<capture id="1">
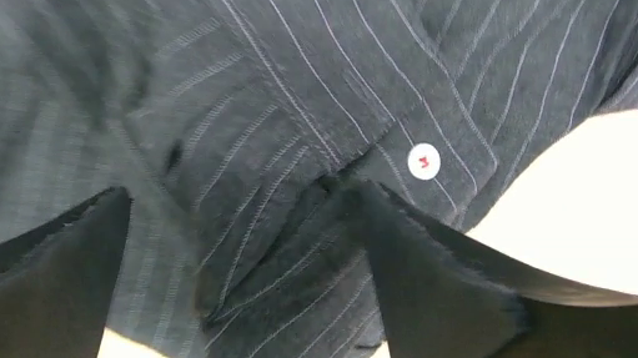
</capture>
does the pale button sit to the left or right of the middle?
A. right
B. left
A. right
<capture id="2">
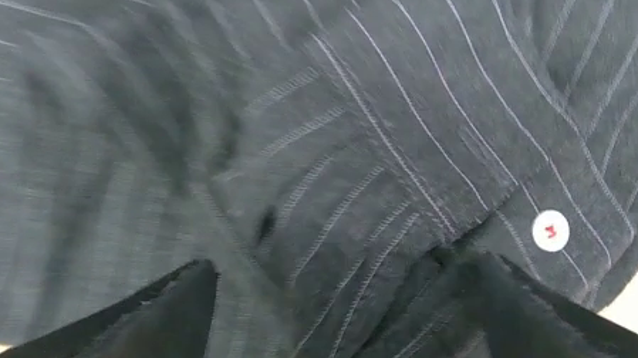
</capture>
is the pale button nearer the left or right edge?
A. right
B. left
A. right
